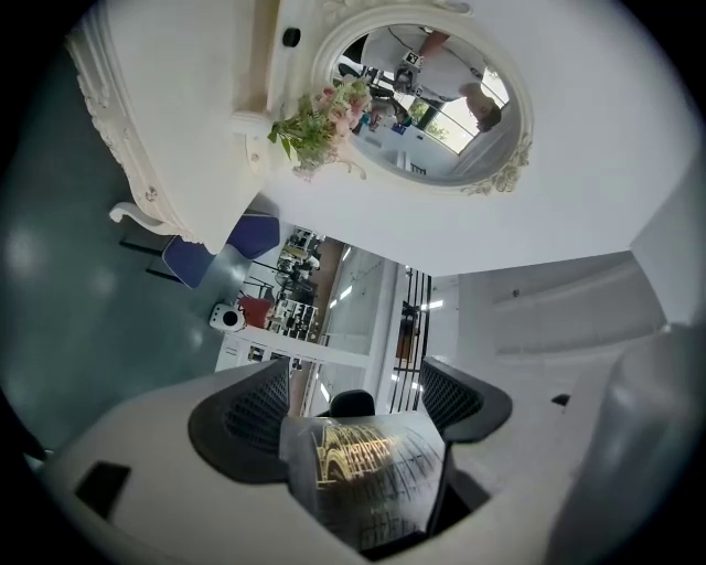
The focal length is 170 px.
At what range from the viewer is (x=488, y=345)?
3.306 metres

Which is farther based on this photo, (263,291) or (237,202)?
(263,291)

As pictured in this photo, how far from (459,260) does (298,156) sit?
1.023 m

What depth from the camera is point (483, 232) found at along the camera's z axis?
64.4cm

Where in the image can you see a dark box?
(370,476)

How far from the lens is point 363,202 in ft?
2.254

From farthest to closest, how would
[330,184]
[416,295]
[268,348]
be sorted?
[416,295] → [268,348] → [330,184]

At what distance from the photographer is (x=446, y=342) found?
396.5 centimetres

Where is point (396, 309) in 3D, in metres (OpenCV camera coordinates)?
(0.751, 0.525, 2.945)

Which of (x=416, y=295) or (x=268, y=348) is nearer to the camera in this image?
(x=268, y=348)

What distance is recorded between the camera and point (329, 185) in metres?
0.636

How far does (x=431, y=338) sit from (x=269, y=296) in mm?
4184

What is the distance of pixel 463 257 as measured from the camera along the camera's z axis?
0.901m

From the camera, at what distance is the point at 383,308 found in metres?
2.953

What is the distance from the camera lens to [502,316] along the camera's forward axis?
3224mm

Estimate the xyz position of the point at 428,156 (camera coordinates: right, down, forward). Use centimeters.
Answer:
(236.4, -401.5, 438.9)

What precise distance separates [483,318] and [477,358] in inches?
39.82

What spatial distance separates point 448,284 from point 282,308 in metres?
5.246
